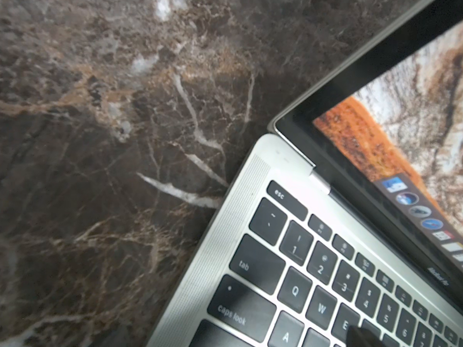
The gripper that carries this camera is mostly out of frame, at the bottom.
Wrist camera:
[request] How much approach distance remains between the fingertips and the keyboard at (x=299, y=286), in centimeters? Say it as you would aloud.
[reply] Three centimetres.
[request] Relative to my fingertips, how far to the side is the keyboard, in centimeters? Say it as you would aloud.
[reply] Right three centimetres.
